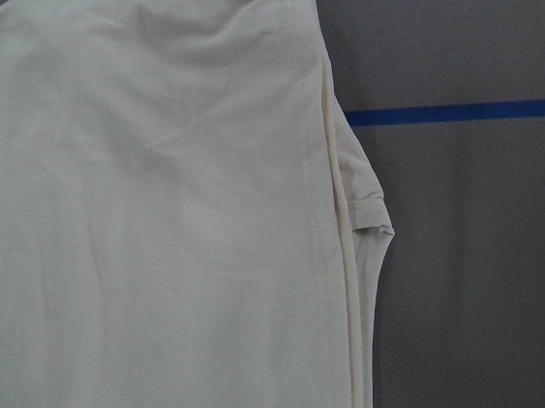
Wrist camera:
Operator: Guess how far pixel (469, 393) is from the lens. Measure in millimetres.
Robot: 281 mm
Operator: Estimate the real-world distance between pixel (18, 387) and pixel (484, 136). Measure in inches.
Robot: 14.2 in
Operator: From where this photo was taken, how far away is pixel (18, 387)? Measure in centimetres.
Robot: 32.1 cm
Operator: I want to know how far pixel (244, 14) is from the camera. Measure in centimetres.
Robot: 28.2 cm
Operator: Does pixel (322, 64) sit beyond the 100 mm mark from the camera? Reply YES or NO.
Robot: YES
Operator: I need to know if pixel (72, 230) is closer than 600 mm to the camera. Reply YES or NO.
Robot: YES
